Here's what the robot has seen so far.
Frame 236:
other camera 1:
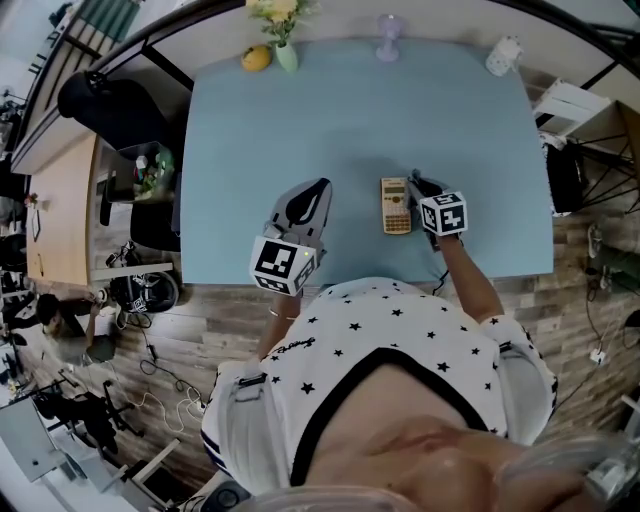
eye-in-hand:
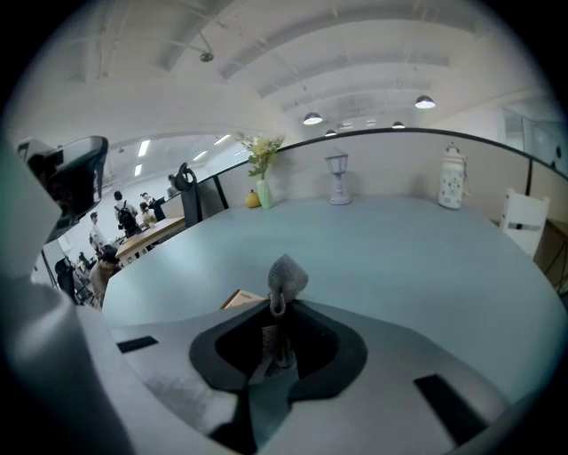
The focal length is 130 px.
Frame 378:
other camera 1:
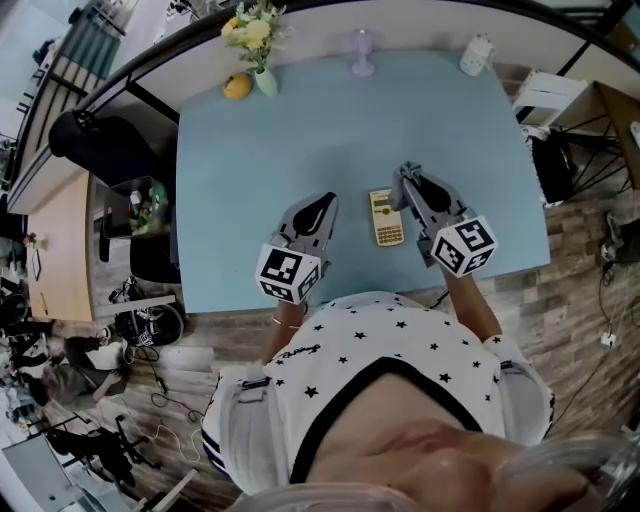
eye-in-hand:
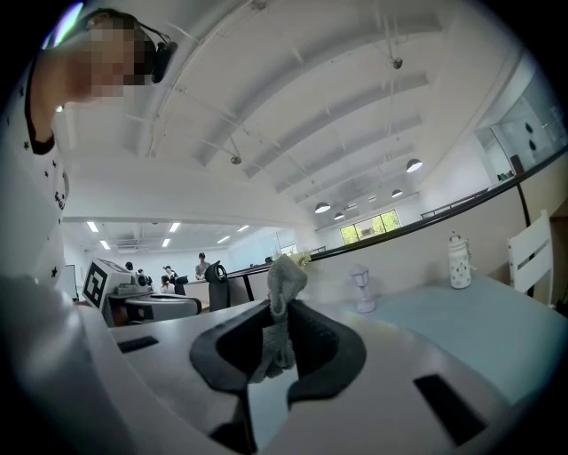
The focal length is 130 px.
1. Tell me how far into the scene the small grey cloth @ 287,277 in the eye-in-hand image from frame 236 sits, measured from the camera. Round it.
10cm.
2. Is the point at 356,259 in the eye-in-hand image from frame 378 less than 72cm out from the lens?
Yes.
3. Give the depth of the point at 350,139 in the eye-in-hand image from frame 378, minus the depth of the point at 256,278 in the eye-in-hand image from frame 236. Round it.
293cm.
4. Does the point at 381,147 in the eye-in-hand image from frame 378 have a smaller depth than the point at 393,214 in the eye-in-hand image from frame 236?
No.
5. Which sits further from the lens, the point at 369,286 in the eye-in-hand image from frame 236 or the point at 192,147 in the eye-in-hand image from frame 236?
The point at 192,147 in the eye-in-hand image from frame 236.
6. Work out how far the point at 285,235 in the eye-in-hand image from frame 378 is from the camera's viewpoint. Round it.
528cm.
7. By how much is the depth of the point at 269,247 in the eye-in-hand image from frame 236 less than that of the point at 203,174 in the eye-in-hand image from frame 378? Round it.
233cm.
